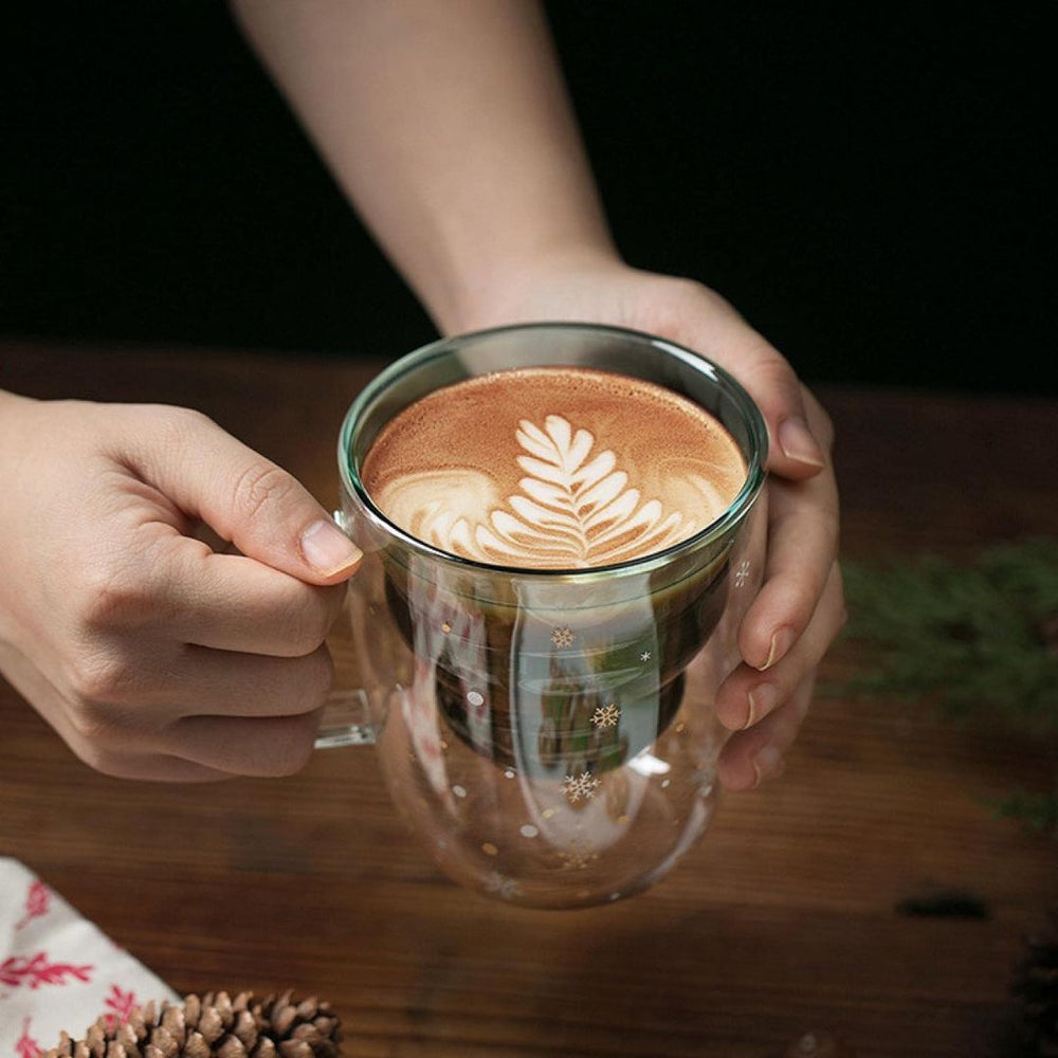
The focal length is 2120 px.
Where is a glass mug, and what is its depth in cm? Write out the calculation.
Location: (546, 658)
Edge pixels: (537, 904), (559, 324)
Size in pixels = sqrt((559 - 537)^2 + (904 - 324)^2) = 580 px
True size ≈ 12.2 cm
Depth = focal length * true size / size in pixels = 2120 * 12.2 / 580 = 44.6 cm
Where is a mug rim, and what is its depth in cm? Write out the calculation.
Location: (563, 575)
Edge pixels: (338, 441), (766, 460)
Size in pixels = sqrt((766 - 338)^2 + (460 - 441)^2) = 428 px
True size ≈ 8.6 cm
Depth = focal length * true size / size in pixels = 2120 * 8.6 / 428 = 42.6 cm
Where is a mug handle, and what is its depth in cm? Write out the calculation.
Location: (345, 704)
Edge pixels: (341, 511), (345, 744)
Size in pixels = sqrt((345 - 341)^2 + (744 - 511)^2) = 233 px
True size ≈ 5.2 cm
Depth = focal length * true size / size in pixels = 2120 * 5.2 / 233 = 47.3 cm
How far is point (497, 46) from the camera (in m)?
0.545
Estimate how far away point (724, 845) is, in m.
0.500
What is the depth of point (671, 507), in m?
0.433
